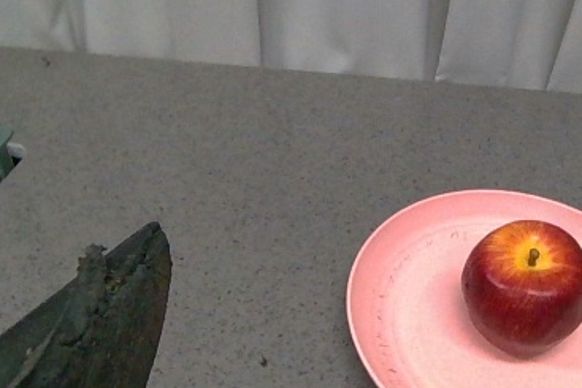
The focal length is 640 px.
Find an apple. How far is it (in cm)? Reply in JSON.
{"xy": [527, 285], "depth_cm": 37.4}
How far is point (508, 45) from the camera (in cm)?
69.6
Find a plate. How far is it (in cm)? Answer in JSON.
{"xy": [417, 358], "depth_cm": 40.5}
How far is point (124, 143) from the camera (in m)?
0.60
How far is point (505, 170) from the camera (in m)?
0.59
